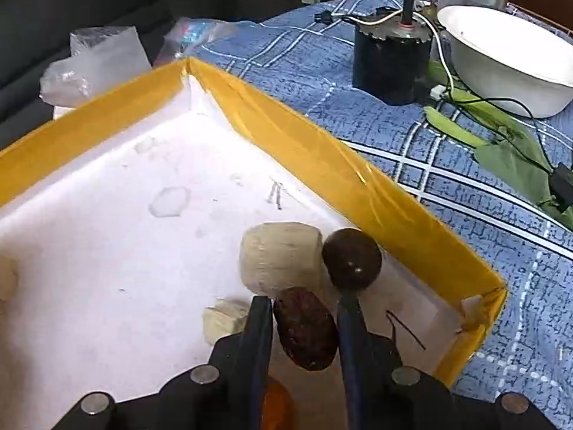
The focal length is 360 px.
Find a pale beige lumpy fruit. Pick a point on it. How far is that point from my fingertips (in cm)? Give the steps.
Where the fingertips would meet: at (304, 317), depth ≈ 12.9 cm
Pale beige lumpy fruit: at (277, 258), depth ≈ 13.5 cm
Ahead = object depth - fingertip depth = 13.5 - 12.9 = 0.6 cm
Right of the fingertips ≈ -1.0 cm
Down from the fingertips ≈ -2.1 cm
Straight-line distance = √(ahead² + right² + down²) = √(0.6² + (-1.0)² + (-2.1)²) = 2.4 cm
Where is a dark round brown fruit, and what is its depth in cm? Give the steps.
Position in the image: (352, 261)
Opposite edges: (335, 231), (369, 286)
Apparent size = √((369 - 335)² + (286 - 231)²) = 65 px
Real size ≈ 2.8 cm
Depth = focal length · real size / apparent size = 360 · 2.8 / 65 = 15.5 cm
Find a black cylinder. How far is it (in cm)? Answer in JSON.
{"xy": [391, 64], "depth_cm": 22.9}
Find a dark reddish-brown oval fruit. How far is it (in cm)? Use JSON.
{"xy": [306, 329], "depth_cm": 11.3}
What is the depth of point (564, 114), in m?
0.256
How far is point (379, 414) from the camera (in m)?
0.068
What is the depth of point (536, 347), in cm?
13.5
